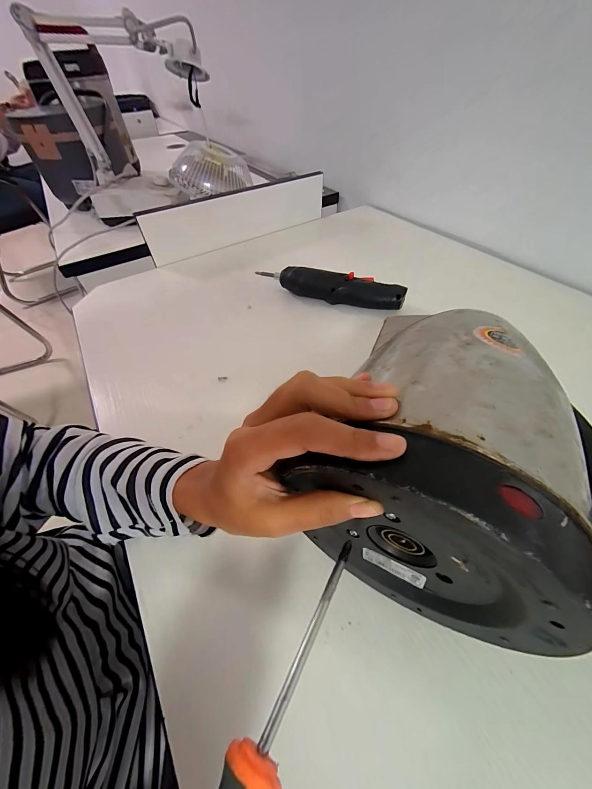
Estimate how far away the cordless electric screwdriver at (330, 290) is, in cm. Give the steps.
Edges: (256, 274), (407, 292)
Physical size across the view ≈ 24.0 cm
Apparent size = √((407 - 256)² + (292 - 274)²) = 152 px
Focal length ≈ 280 px
Distance from the camera = focal length · physical size / apparent size = 280 · 24.0 / 152 = 44.2 cm
